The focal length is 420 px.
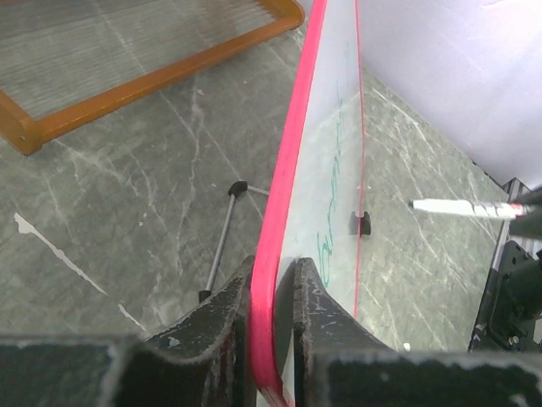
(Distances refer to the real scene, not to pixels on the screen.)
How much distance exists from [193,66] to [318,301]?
18.59 inches

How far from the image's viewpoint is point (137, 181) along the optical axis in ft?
1.362

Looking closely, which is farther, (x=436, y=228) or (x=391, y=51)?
(x=391, y=51)

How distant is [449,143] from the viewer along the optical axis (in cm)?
72.6

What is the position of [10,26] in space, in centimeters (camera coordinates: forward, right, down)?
(45.4, -27.1, -18.4)

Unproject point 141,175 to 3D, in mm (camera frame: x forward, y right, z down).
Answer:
(421, -127, -27)

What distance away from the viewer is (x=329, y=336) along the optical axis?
78mm

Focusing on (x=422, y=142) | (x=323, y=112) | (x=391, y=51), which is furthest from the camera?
(x=391, y=51)

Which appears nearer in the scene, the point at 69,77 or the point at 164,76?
the point at 69,77

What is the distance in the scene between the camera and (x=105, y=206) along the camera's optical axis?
0.387 metres

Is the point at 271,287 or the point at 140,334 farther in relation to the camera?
the point at 140,334

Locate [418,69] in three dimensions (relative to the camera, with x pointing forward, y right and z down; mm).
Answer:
(756, 271, -246)

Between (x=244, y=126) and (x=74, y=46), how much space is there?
0.205 meters

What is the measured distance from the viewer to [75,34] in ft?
1.601

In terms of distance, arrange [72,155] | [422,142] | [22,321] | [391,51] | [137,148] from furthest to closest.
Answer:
[391,51]
[422,142]
[137,148]
[72,155]
[22,321]

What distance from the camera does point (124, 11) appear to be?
54.6cm

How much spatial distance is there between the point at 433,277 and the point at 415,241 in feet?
0.171

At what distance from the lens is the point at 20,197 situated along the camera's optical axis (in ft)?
1.182

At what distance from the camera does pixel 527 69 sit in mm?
659

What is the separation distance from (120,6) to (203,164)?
0.254 meters

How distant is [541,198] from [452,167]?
0.460 meters

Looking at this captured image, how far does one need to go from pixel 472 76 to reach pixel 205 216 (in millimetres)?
557

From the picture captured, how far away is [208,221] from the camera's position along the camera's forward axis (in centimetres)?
42.5
